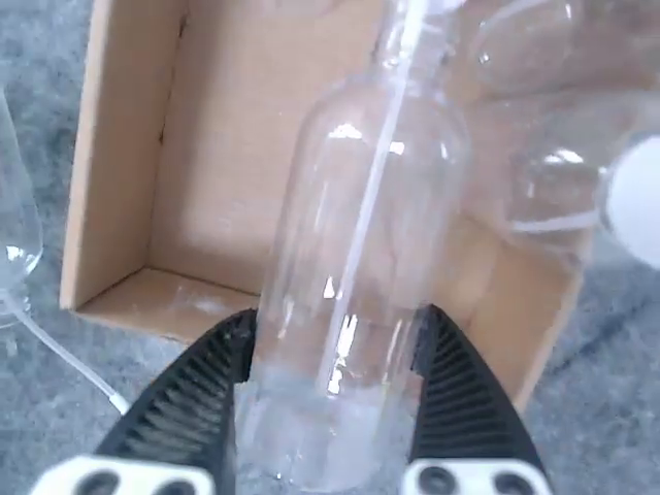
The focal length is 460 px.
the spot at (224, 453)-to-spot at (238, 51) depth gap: 0.10m
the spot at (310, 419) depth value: 0.13m
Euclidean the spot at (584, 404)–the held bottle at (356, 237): 0.16m
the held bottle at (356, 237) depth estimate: 0.12m
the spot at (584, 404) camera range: 0.21m
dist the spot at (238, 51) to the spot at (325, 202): 0.09m
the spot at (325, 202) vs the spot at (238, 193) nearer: The spot at (325, 202)
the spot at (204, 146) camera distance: 0.19m
